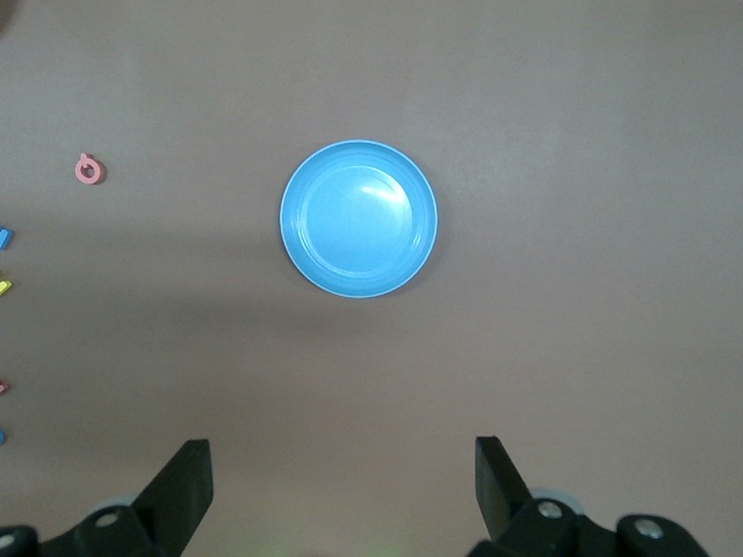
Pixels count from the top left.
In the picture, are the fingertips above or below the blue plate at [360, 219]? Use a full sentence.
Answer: In the picture, the fingertips are below the blue plate at [360, 219].
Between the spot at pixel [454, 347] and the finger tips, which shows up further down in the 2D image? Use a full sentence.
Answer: In the 2D image, the finger tips appear further down.
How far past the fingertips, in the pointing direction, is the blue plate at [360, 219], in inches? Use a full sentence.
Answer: The remaining forward travel before the fingers are even with the blue plate at [360, 219] is 17.0in.
